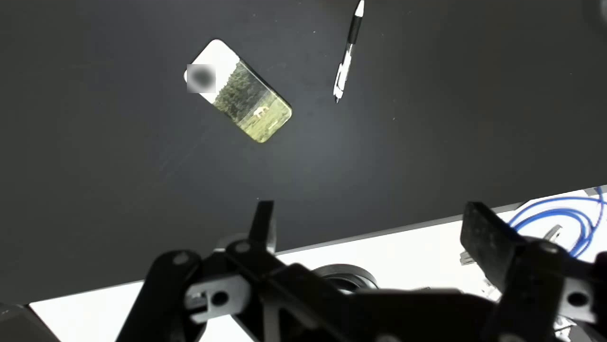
- the phone near [220, 77], width
I need it in m. Format: JSON
- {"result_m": 0.075}
- Need the phone near [220, 77]'s length. I need it in m. Format: JSON
- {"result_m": 0.149}
- How far away does the phone near [220, 77] sit from the point where this was shot in m? Format: JSON
- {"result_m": 0.481}
- Along the viewing direction, how far away is the pen near [357, 19] in m? Format: JSON
- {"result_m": 0.461}
